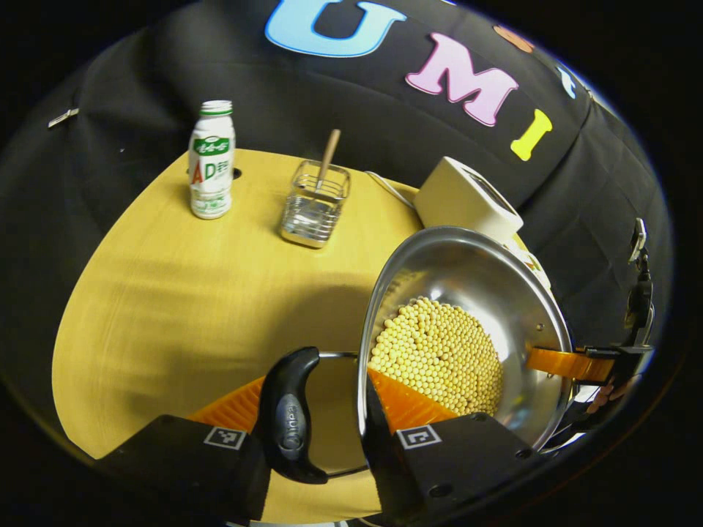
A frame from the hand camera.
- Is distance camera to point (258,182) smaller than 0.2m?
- no
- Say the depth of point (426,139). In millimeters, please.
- It's 620mm away.
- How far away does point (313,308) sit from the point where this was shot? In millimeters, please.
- It's about 280mm away.
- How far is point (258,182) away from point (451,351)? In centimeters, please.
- approx 44.5cm
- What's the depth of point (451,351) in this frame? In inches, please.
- Depth: 8.1in.
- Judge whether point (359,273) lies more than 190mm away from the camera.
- yes
